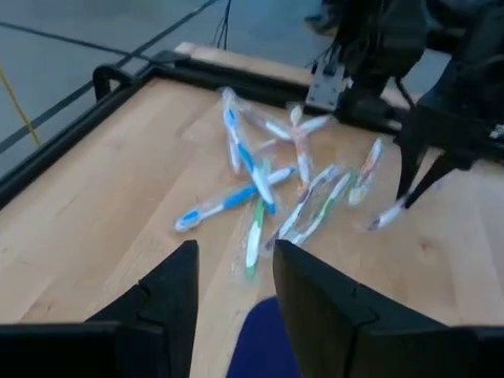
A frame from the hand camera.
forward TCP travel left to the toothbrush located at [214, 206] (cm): 27.4
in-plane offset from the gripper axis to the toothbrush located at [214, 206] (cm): 0.3 to the right and 9.7 down
